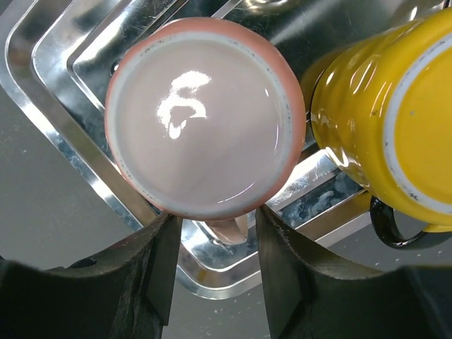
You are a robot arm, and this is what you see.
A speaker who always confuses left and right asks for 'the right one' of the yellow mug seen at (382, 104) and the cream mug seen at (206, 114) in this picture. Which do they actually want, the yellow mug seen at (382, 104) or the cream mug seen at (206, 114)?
the cream mug
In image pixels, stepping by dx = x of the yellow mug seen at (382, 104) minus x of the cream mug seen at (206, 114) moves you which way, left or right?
right
